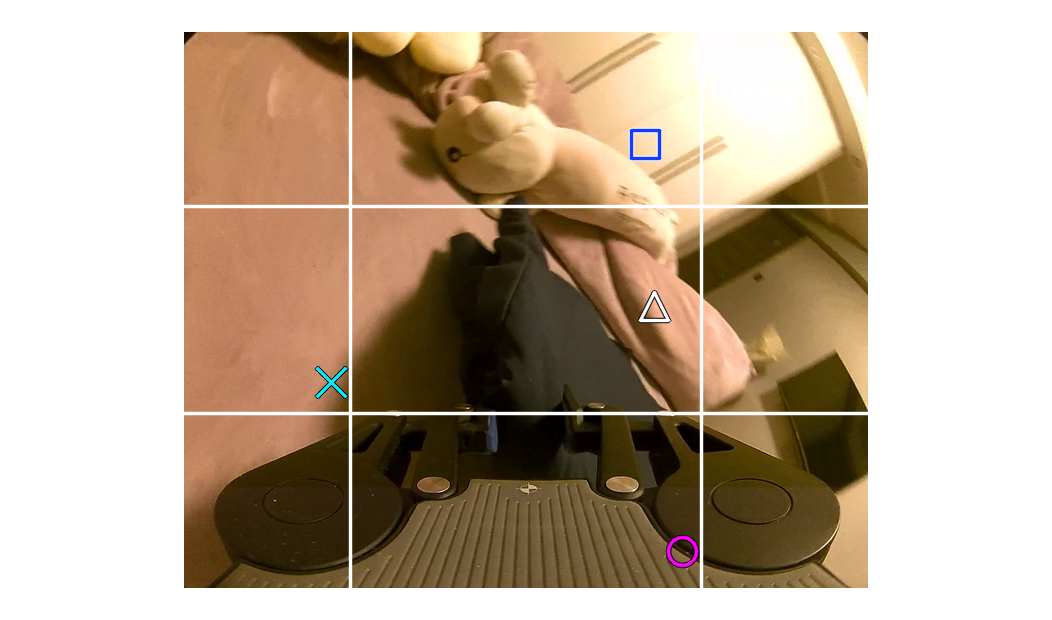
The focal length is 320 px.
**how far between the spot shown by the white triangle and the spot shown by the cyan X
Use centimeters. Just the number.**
59.3

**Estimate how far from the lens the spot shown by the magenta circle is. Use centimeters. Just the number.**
3.9

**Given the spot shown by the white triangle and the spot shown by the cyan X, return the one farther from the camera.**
spot shown by the white triangle

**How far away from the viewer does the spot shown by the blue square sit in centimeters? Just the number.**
170.8

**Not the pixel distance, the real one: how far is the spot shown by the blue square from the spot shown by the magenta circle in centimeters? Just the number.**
213.1

